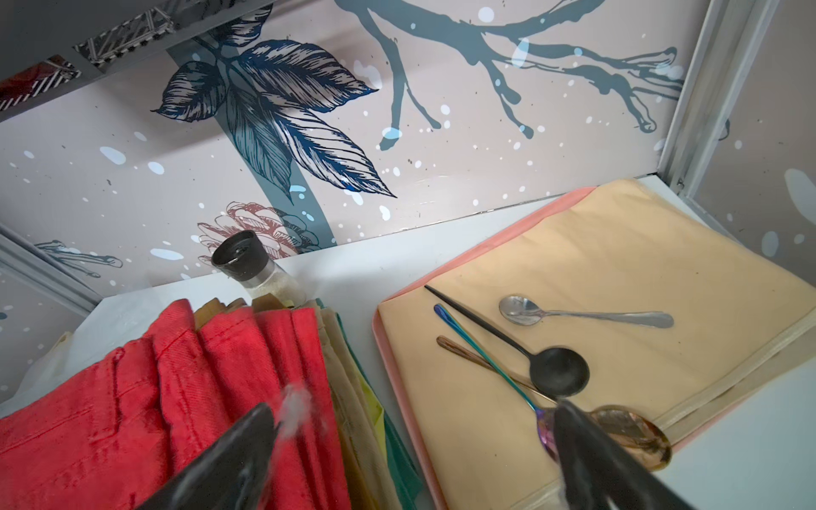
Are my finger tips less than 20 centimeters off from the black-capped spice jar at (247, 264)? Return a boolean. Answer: False
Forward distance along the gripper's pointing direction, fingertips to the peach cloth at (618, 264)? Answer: Approximately 23.6 centimeters.
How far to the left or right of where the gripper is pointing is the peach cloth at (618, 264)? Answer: 24.5 centimeters right.
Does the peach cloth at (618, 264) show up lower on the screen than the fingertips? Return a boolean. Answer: False.
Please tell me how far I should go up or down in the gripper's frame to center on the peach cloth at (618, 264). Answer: 7.6 centimeters down.
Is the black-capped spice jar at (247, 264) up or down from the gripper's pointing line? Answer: Down.
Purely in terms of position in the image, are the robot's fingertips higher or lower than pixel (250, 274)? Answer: Lower.
